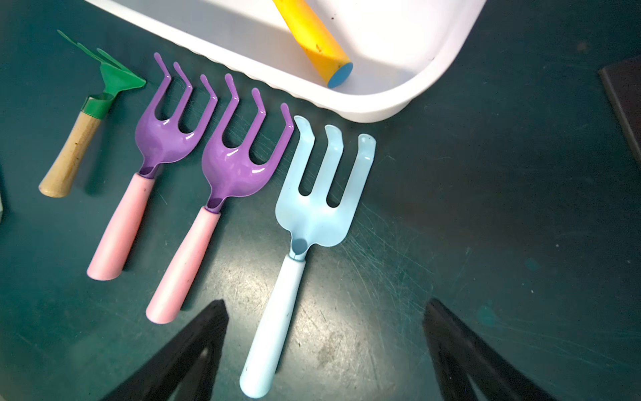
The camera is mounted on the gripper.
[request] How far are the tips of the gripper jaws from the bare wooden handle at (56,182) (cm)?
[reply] 31.5 cm
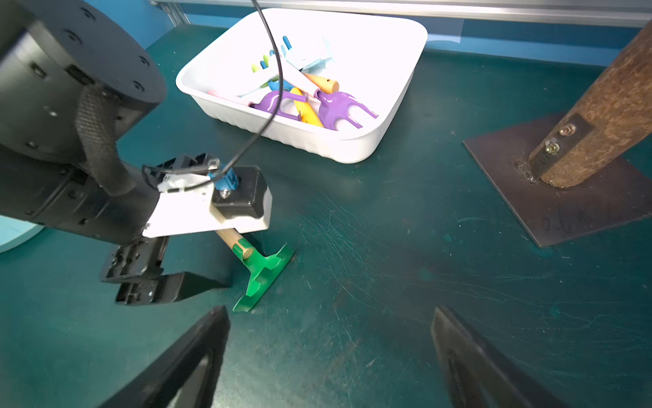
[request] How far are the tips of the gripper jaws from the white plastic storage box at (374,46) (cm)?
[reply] 42.8 cm
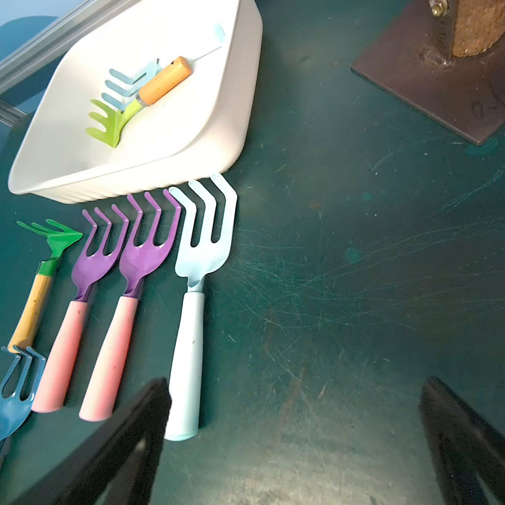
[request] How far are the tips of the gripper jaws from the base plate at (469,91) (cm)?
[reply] 25.0 cm
